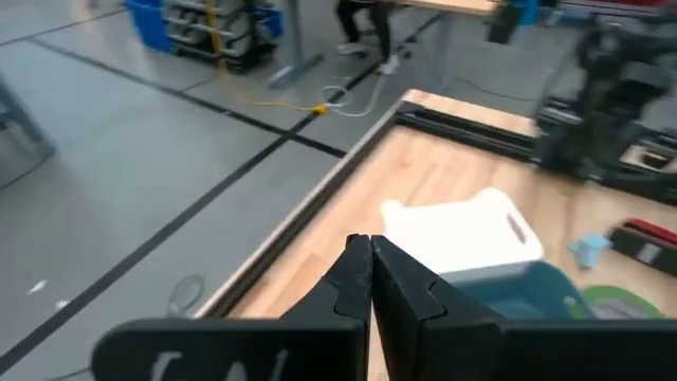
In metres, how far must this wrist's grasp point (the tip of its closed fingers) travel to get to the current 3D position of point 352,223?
0.496

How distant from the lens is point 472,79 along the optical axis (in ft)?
9.451

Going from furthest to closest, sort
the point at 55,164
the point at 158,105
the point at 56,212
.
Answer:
1. the point at 158,105
2. the point at 55,164
3. the point at 56,212

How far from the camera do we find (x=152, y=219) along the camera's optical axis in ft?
5.838

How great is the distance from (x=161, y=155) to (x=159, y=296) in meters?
1.069

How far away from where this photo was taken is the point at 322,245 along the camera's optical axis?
0.571m

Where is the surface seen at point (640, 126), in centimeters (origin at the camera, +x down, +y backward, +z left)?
(-8.9, -44.9, -39.7)

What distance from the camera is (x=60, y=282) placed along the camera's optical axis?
1.517 metres

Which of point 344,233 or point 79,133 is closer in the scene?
point 344,233

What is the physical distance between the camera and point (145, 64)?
3186 millimetres

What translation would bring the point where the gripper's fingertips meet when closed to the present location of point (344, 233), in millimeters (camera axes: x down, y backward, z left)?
(49, -479, 5)

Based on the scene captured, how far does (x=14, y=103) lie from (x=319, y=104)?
192.8cm

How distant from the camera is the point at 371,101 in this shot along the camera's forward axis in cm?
266.2

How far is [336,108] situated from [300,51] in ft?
2.607

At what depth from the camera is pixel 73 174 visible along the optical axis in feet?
6.745

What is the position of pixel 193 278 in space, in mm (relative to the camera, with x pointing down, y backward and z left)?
(379, -1519, 661)

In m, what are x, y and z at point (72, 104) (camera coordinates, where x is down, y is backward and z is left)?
(-0.699, -2.643, 2.100)

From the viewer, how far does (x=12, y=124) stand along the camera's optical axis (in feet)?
6.912

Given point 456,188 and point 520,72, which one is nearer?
point 456,188

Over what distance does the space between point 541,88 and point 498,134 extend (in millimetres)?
2462

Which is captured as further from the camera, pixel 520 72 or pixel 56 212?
pixel 520 72

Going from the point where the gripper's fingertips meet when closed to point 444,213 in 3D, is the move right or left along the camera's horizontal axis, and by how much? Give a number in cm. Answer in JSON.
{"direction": "right", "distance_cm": 15.9}

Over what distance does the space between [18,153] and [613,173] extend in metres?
2.976

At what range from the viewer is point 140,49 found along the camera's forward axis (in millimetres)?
3439

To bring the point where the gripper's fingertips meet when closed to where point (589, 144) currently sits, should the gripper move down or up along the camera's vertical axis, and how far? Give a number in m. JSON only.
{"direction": "up", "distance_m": 0.092}

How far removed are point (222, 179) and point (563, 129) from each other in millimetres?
1815

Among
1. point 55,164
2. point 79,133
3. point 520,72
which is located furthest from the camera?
point 520,72
